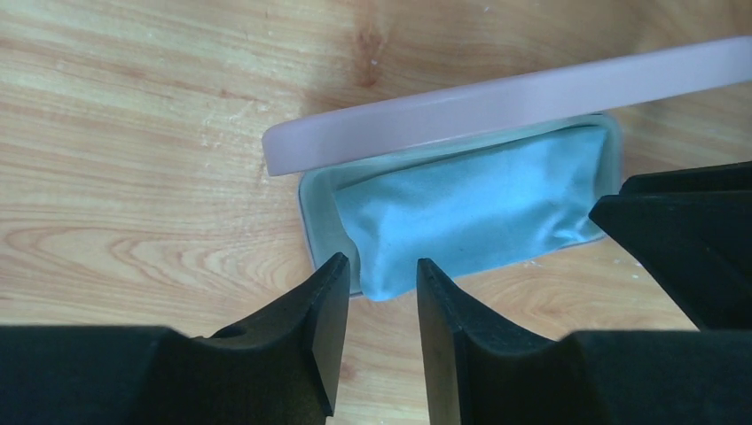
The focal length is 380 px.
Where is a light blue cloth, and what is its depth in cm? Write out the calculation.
Location: (479, 210)
Edges: (355, 245), (595, 177)
Span in pixels = sqrt((595 - 355)^2 + (245 - 177)^2) = 249 px
Physical span ≈ 13.0 cm
Distance from the camera = focal length * physical span / span in pixels = 380 * 13.0 / 249 = 19.8 cm
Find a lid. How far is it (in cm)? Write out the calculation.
Location: (319, 141)
Edges: (504, 78), (514, 128)
Span in pixels = sqrt((514 - 504)^2 + (128 - 78)^2) = 51 px
Physical span ≈ 1.4 cm
Distance from the camera = focal length * physical span / span in pixels = 380 * 1.4 / 51 = 10.4 cm
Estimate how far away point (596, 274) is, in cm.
22.6
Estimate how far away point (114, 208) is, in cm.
17.7
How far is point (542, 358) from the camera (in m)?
0.04
